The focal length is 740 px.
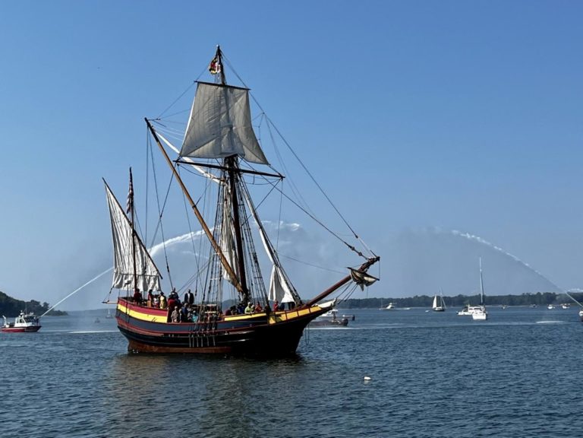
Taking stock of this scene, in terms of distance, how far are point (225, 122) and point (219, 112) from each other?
1295mm

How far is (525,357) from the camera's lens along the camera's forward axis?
67.8 meters

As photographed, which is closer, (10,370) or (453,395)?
(453,395)

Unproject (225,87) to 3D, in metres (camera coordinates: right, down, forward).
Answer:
(-7.13, -14.13, 79.06)

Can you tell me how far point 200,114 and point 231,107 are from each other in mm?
3556

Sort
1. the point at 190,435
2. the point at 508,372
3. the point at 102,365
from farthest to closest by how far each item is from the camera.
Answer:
1. the point at 102,365
2. the point at 508,372
3. the point at 190,435

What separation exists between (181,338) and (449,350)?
90.7ft

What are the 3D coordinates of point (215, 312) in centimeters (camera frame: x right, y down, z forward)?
(-695, 862, 6775)

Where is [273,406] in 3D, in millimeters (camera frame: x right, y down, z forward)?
(-973, 10206, 40188)

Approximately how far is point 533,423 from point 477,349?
42.9m

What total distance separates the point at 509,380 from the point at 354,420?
18.4 metres

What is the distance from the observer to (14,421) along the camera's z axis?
1502 inches

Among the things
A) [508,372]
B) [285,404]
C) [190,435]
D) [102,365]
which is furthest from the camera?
[102,365]

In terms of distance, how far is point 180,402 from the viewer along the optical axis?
41.8m

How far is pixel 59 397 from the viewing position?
1821 inches

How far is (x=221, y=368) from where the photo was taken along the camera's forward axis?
189ft

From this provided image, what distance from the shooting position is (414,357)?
6844cm

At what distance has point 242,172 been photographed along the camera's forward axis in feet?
254

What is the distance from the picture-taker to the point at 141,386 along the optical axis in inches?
1930

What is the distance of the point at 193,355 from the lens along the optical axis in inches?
2689

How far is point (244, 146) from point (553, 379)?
40.8 m

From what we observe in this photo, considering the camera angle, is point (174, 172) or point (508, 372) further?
point (174, 172)
